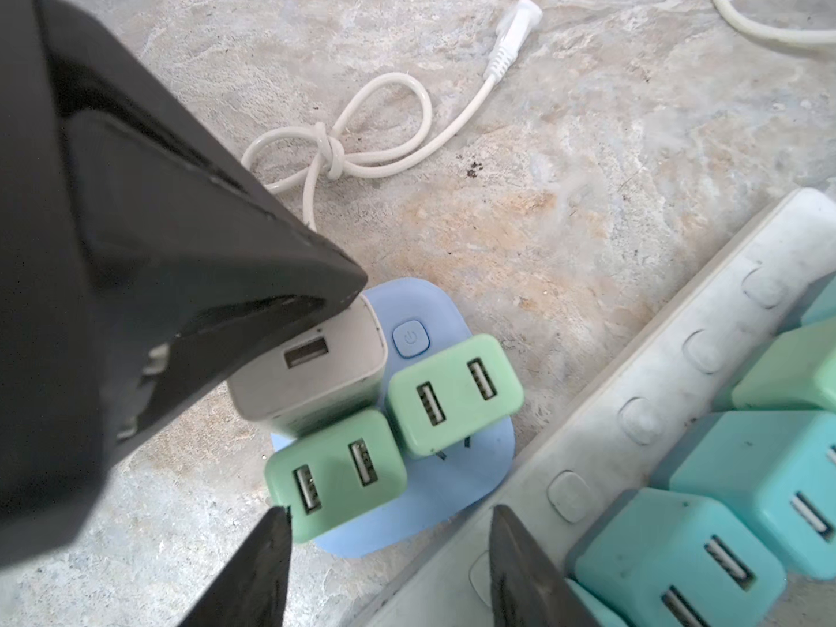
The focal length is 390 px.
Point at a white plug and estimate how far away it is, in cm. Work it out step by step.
Location: (521, 17)
Edges: (483, 77), (532, 1)
Size in pixels = √((532 − 483)² + (77 − 1)²) = 90 px
Actual size ≈ 6.3 cm
Distance from the camera = focal length × actual size / size in pixels = 390 × 6.3 / 90 = 27.3 cm
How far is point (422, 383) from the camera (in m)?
0.126
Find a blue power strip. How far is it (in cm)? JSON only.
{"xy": [421, 320], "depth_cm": 18.2}
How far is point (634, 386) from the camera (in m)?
0.165
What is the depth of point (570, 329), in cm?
20.5
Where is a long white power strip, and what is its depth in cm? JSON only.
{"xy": [598, 450], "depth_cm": 15.7}
